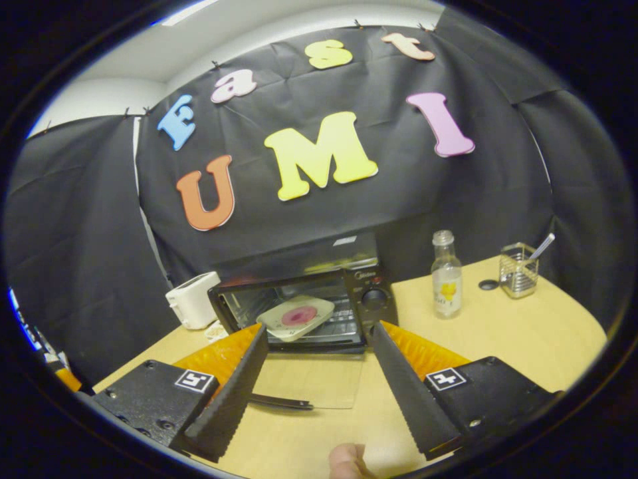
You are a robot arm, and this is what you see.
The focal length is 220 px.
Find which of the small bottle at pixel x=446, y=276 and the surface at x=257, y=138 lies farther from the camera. I think the surface at x=257, y=138.
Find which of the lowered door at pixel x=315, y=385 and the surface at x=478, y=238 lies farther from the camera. I think the surface at x=478, y=238.
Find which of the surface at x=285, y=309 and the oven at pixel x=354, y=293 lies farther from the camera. I think the surface at x=285, y=309.
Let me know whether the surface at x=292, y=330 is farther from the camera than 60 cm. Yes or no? No.
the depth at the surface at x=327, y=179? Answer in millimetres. I'd say 683 mm.
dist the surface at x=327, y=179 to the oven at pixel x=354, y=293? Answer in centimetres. Around 48.4 cm.
